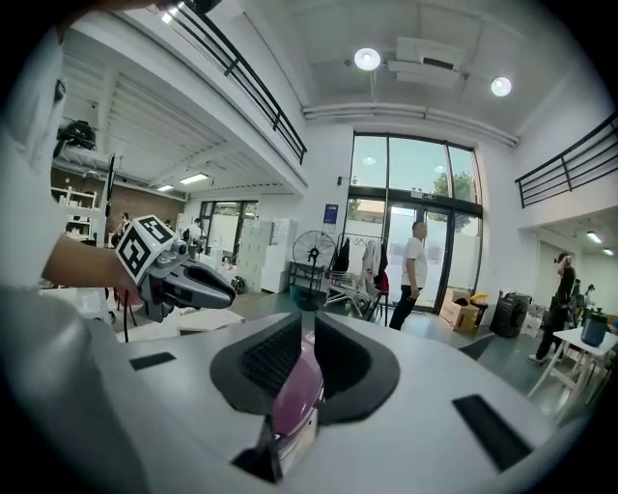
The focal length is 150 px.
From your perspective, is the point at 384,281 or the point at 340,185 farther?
the point at 340,185

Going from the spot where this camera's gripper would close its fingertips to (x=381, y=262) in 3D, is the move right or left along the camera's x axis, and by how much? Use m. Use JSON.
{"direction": "right", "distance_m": 1.362}

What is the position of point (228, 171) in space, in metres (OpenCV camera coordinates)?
(-1.978, -1.735, 3.023)

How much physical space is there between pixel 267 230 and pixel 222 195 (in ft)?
9.492

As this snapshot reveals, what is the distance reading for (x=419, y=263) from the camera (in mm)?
1640

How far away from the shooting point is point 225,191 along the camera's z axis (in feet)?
14.835

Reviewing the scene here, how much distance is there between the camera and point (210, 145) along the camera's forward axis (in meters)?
1.976

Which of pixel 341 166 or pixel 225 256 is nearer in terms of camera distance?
pixel 341 166

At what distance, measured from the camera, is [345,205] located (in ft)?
10.533

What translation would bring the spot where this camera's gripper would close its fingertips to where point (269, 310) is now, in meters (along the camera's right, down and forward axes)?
(-0.695, 1.104, 2.223)

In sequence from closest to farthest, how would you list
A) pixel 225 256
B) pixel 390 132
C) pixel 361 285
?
pixel 361 285, pixel 390 132, pixel 225 256

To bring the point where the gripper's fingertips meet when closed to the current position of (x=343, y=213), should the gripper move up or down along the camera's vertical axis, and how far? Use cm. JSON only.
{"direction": "up", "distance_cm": 72.2}

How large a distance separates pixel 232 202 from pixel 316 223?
3.336 meters

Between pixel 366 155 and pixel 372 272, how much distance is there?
9.703 ft

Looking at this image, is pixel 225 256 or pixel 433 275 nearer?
pixel 433 275

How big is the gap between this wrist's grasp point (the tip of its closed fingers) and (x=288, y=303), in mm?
2850

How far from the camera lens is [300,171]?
120.00 inches

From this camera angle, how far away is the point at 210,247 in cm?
489.9

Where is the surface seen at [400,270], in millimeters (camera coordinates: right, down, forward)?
(2040, 626, 2982)

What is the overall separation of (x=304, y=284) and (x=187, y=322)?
2.863 metres

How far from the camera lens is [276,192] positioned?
3.820 metres

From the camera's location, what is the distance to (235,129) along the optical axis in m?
1.375

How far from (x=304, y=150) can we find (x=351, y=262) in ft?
10.288

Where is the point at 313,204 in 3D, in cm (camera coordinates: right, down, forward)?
(6.6, -95.2, 345.6)

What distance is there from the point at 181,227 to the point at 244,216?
3066 millimetres

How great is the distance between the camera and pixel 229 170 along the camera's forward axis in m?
2.964

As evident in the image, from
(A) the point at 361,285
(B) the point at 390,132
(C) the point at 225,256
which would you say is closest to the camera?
(A) the point at 361,285
